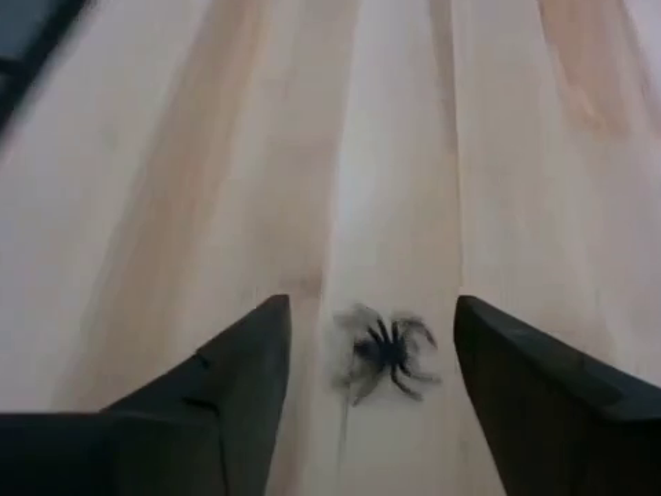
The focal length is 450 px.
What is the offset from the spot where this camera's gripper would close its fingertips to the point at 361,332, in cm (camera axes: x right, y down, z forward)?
(-0.3, 0.8, 3.1)

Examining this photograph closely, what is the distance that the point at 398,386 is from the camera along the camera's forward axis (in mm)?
131

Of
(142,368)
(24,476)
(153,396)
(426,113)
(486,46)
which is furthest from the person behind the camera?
(486,46)

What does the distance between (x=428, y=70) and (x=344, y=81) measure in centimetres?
3.9

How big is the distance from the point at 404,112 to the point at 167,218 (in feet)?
0.34

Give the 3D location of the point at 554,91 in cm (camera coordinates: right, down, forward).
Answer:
(9.8, -6.8, 19.3)

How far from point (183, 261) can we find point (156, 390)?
0.10 meters

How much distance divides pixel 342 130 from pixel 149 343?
10.9 cm

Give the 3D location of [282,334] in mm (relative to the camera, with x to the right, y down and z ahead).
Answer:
(-10, 18, 93)

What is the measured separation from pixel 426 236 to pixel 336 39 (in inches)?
4.60

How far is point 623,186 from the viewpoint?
0.17 m

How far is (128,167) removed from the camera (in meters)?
0.18

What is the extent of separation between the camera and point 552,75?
0.20 meters

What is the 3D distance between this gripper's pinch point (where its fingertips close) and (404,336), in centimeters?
3.3

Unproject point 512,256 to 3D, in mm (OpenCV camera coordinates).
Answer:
(62, 3, 152)

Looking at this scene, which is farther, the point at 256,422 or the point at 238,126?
the point at 238,126

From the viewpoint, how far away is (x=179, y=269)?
0.15m

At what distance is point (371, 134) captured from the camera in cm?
18.4

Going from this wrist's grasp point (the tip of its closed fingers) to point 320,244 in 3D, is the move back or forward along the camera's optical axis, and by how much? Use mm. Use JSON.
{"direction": "forward", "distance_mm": 49}

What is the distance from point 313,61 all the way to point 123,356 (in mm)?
149

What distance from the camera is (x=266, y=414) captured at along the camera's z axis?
8.3 centimetres

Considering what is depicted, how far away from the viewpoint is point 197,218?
165mm

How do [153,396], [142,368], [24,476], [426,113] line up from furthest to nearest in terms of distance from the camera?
[426,113] > [142,368] > [153,396] > [24,476]

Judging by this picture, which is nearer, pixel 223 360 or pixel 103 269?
pixel 223 360

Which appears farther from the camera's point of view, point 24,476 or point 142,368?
point 142,368

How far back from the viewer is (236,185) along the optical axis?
17.2 cm

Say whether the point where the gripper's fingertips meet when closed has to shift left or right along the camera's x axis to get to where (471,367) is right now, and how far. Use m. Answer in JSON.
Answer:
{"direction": "right", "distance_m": 0.018}
